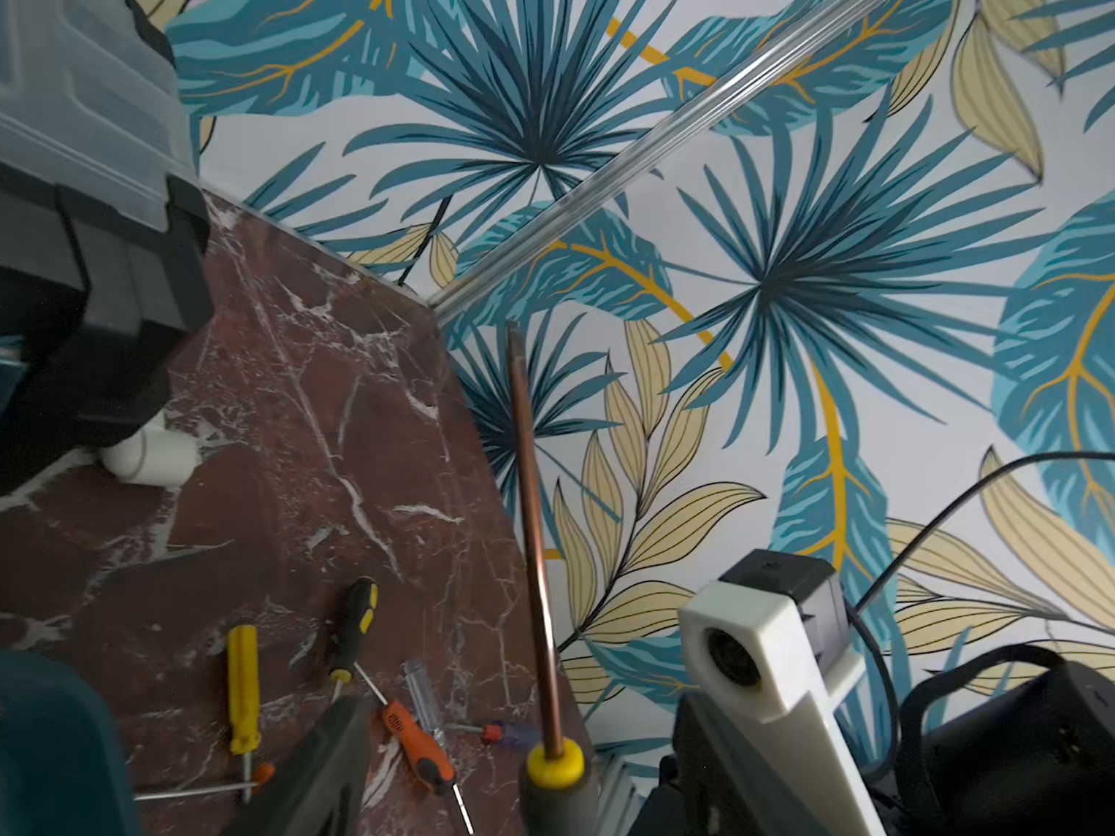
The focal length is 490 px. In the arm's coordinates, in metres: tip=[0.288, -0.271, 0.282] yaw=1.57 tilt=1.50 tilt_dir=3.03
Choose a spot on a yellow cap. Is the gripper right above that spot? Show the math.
Yellow cap: pixel (568, 768)
Where the gripper would land: below the picture
Offset right in the picture ≈ 0.022 m
Offset up in the picture ≈ -0.001 m
Picture right, in the arm's axes = (cos(yaw), sin(yaw)) = (cos(1.57), sin(1.57)) = (0.001, 1.000)
Picture up, in the arm's axes = (-sin(yaw), cos(yaw)) = (-1.000, 0.001)
Move = offset right * picture right + offset up * picture up = 0.022 * (0.001, 1.000) + (-0.001) * (-1.000, 0.001) = (0.001, 0.022) m
New position = tip + move = (0.288, -0.271) + (0.001, 0.022) = (0.289, -0.249) m
Length of the move = sqrt(0.001^2 + 0.022^2) = 0.022 m
Lined up (within 0.02 m)? 0.022 >= 0.02, so no
